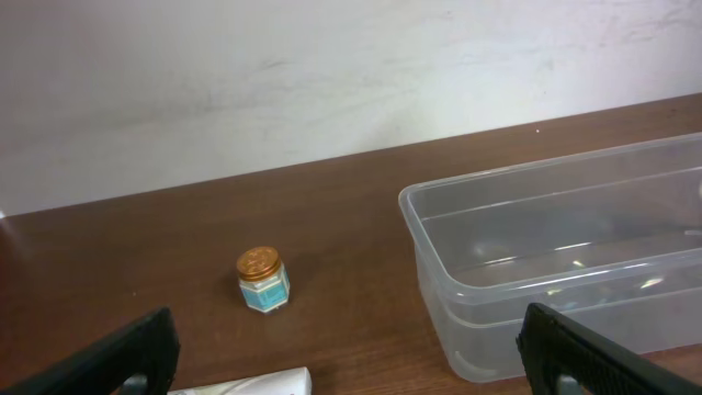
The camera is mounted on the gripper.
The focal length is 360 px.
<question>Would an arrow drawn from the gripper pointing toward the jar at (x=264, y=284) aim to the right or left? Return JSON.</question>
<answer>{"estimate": "left"}</answer>
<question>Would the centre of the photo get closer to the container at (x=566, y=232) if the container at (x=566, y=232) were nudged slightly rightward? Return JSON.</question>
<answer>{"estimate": "no"}</answer>
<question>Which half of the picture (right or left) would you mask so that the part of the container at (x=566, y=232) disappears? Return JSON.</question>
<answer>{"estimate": "right"}</answer>
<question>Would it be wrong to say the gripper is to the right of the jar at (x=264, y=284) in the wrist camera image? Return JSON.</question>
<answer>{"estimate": "no"}</answer>
